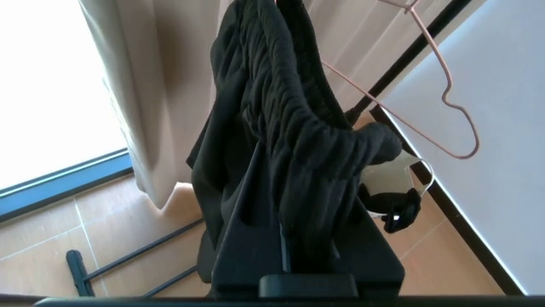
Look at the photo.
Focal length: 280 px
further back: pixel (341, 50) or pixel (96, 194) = pixel (96, 194)
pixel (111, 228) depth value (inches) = 44.3
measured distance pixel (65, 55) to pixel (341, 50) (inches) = 30.5
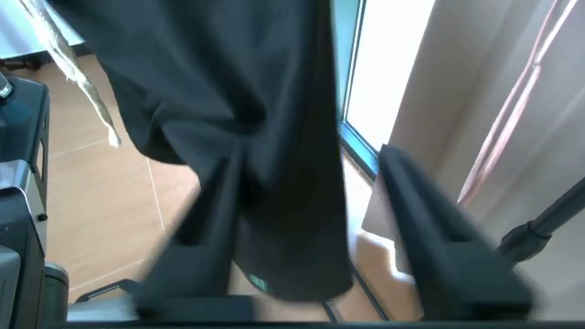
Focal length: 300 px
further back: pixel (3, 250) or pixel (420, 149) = pixel (420, 149)
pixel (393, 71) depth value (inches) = 46.5
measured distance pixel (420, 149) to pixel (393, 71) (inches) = 18.6
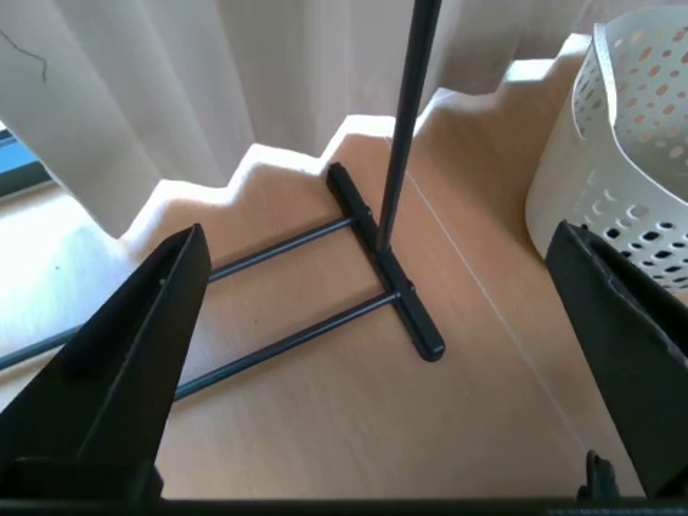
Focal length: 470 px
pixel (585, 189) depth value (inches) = 25.1
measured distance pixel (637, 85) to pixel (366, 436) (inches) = 29.3
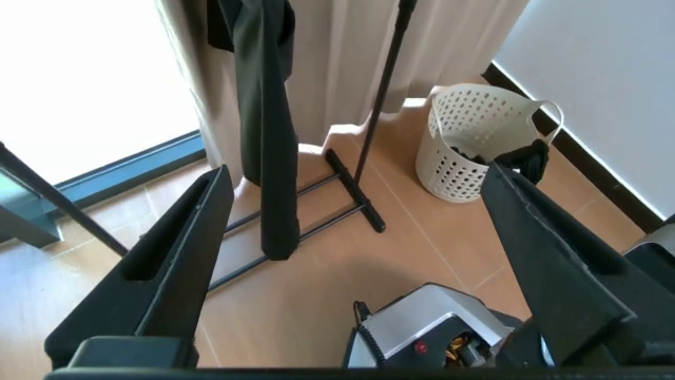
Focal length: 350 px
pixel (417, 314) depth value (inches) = 36.6
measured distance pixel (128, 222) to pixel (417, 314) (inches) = 40.9
